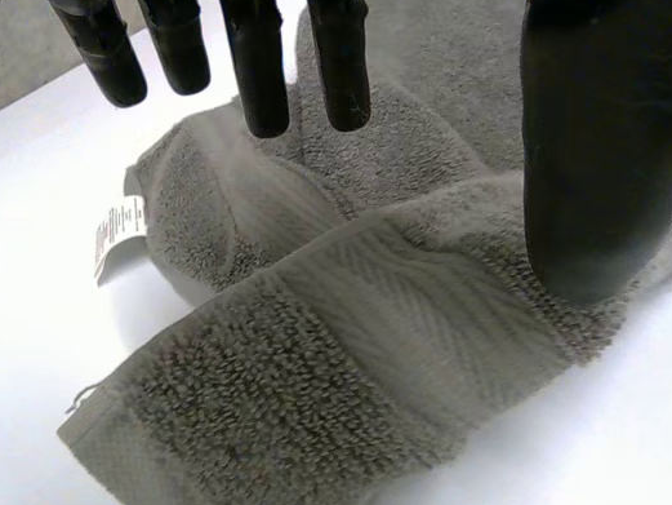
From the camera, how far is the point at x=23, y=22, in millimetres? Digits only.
573

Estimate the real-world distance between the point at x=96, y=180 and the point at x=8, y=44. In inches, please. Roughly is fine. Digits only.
11

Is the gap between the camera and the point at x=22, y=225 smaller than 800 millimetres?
Yes

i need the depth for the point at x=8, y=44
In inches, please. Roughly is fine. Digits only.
23

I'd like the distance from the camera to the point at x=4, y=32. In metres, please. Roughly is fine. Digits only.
0.57

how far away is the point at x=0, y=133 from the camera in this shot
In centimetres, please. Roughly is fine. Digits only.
55

